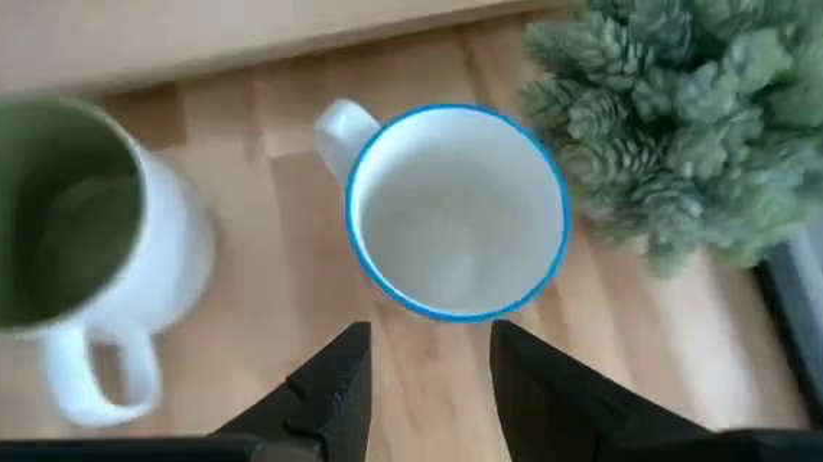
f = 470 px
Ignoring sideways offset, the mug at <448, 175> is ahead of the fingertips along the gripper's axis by 11 cm.
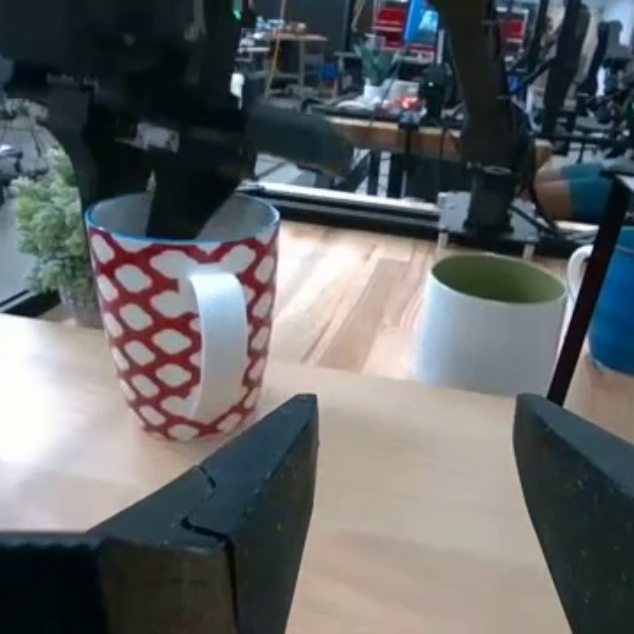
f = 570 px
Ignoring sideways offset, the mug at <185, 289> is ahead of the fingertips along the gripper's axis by 12 cm.
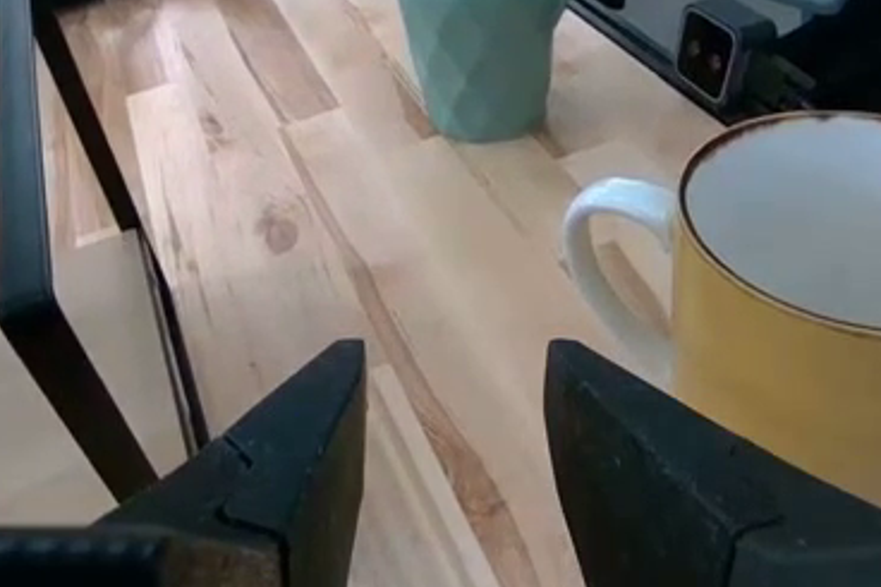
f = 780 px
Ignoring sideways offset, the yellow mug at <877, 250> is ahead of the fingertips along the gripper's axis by 12 cm.
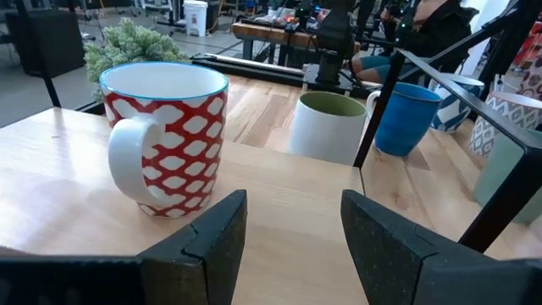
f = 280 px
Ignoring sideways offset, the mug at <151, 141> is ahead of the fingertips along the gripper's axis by 6 cm.
